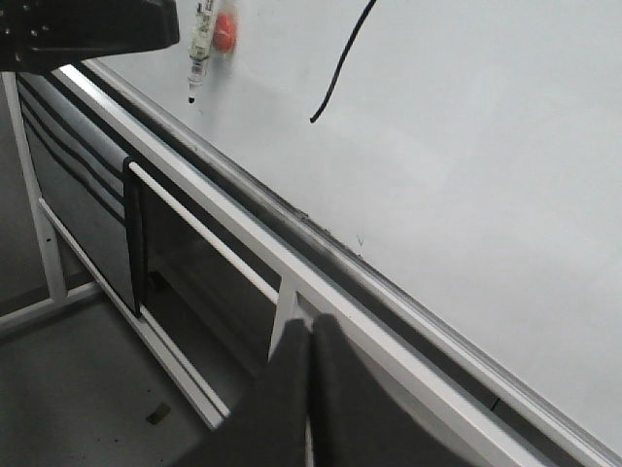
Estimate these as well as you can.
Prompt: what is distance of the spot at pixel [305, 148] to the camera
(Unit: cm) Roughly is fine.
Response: 35

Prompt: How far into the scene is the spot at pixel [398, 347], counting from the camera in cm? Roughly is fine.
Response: 35

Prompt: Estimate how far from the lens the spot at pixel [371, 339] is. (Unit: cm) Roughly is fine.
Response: 35

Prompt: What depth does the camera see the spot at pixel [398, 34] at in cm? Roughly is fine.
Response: 26

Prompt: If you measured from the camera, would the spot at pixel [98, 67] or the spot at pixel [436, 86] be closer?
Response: spot at pixel [436, 86]

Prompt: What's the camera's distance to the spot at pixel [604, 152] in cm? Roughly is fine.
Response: 21

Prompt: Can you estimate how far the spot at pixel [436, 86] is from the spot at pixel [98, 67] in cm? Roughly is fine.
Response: 46

